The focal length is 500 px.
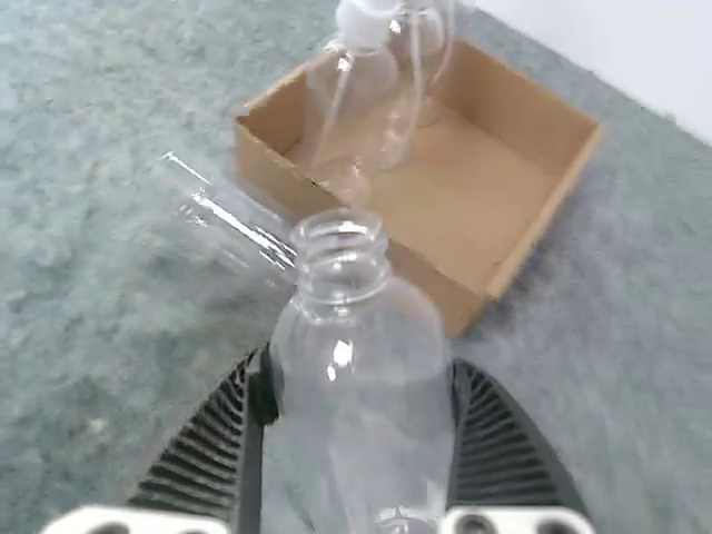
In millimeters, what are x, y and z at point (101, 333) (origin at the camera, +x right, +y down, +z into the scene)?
(-123, 31, 235)

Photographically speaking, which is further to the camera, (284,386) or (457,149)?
(457,149)

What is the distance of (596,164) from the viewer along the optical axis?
0.376 m

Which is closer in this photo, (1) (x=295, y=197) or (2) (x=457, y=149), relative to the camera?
(1) (x=295, y=197)

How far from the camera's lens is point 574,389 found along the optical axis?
0.275m

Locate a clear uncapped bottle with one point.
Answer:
(356, 356)

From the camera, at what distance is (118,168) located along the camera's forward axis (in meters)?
0.304

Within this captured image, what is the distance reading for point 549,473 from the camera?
0.087m

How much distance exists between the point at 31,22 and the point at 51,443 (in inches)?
12.32

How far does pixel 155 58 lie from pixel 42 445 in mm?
272

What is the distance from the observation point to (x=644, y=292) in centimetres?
32.3

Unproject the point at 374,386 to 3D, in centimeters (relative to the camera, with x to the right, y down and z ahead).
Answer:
(0.2, 2.9, 12.2)

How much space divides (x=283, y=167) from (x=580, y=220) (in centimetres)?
20.5

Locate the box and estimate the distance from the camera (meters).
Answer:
[467,189], 0.347 meters

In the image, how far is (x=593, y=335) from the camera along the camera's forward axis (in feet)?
0.968

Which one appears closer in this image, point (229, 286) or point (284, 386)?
point (284, 386)

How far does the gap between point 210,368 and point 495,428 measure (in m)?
0.167

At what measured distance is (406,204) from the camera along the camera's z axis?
1.090ft

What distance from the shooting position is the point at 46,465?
0.205m
